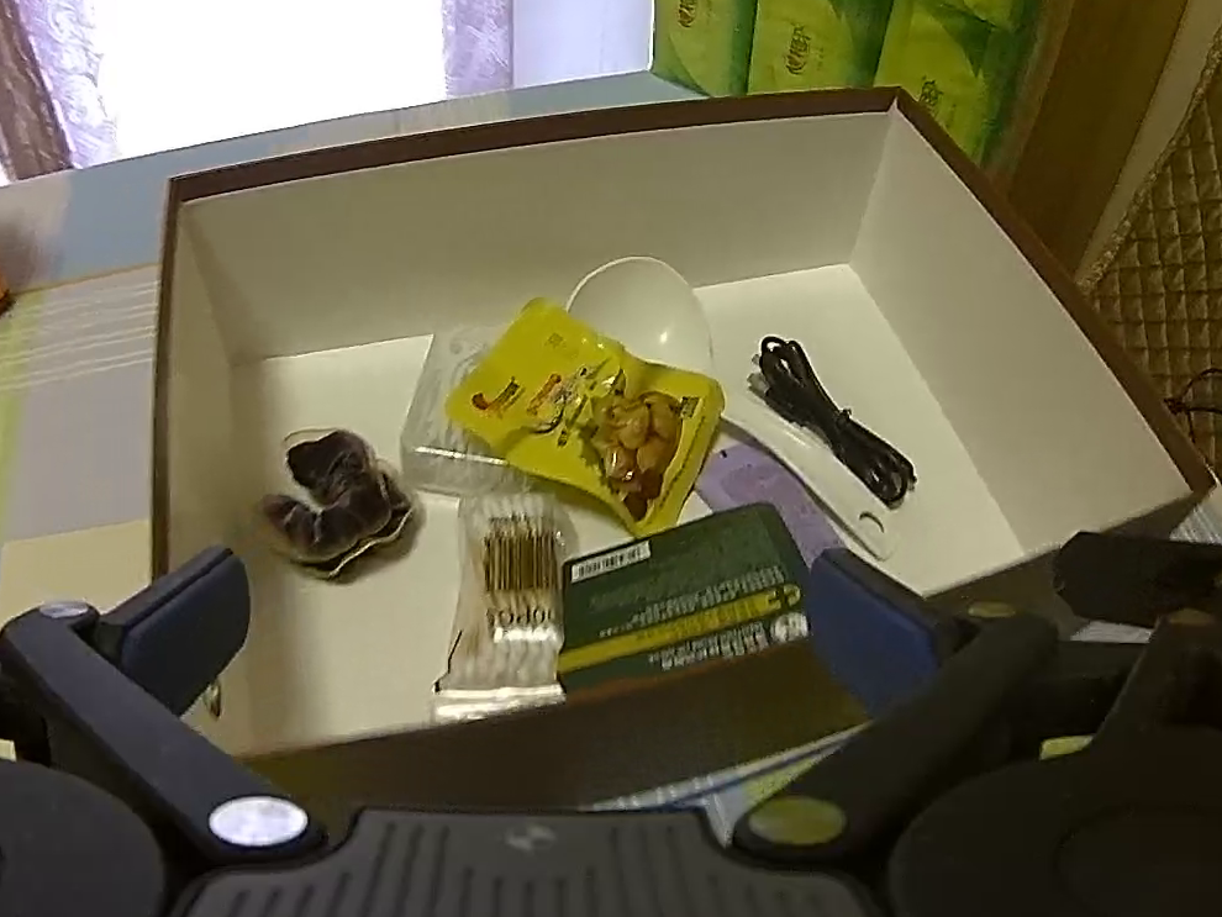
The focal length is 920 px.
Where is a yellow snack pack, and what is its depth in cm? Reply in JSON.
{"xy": [557, 399], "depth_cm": 38.2}
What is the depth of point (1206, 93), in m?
0.687
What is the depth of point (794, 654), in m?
0.226
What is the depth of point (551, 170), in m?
0.401
